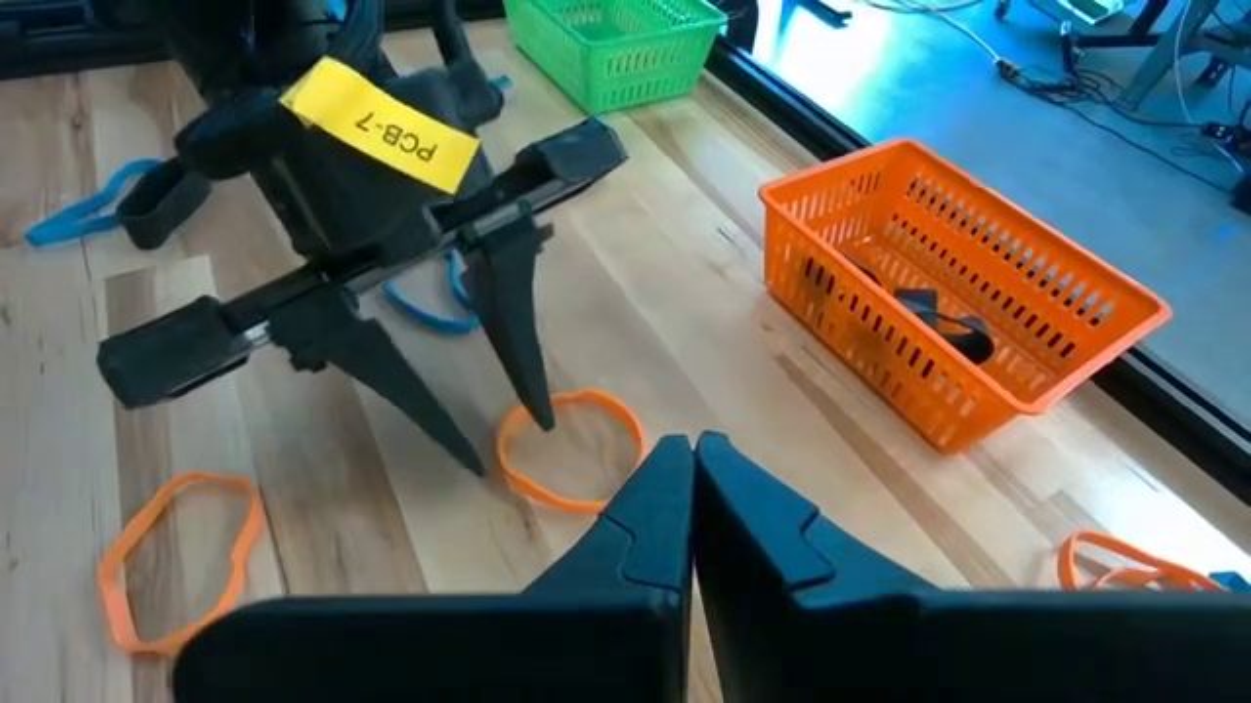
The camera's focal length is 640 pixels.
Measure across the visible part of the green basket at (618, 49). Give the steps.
True size ≈ 13.0 cm
Edge pixels: (528, 56), (706, 56)
Size in pixels = 706 - 528 = 178 px
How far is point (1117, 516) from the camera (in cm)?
26.5
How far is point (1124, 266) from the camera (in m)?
1.76
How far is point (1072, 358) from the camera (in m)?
0.30
